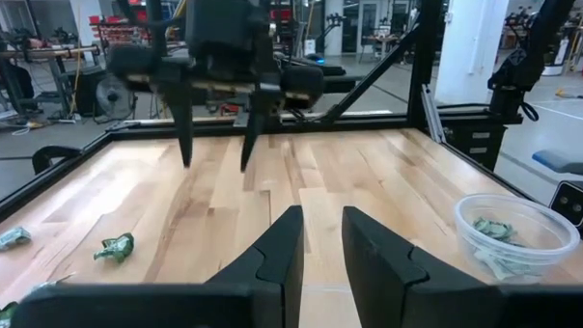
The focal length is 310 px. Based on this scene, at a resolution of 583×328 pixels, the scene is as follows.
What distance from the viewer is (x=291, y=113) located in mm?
773

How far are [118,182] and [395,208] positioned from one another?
0.441 meters

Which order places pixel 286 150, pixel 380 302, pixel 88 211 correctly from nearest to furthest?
pixel 380 302
pixel 88 211
pixel 286 150

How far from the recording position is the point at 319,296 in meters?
0.293

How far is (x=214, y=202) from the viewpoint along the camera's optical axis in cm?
45.6

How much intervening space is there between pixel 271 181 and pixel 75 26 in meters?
4.373

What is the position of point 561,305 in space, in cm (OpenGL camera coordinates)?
(3.1, -1.6, -3.5)

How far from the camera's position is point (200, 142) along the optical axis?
69.3 centimetres

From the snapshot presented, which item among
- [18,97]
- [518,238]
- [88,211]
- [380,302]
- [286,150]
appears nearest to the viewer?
[380,302]

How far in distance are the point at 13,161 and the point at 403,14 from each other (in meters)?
4.234

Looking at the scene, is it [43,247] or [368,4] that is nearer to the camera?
[43,247]

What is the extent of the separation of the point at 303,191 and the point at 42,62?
415.2 cm

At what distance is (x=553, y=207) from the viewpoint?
1.362ft

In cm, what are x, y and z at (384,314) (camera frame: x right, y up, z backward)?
(2.0, -3.2, -6.7)

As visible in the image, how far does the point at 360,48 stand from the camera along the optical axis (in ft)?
12.905

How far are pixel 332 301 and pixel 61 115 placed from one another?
13.359ft

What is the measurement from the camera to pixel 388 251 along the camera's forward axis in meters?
0.071

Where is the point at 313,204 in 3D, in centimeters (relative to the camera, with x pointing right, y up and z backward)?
(3.1, -5.8, -44.9)

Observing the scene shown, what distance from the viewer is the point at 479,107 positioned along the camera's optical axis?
0.880 m

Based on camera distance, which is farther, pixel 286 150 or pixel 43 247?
pixel 286 150

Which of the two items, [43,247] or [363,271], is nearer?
[363,271]

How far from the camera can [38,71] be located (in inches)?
137.16

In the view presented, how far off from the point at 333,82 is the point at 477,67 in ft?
9.416
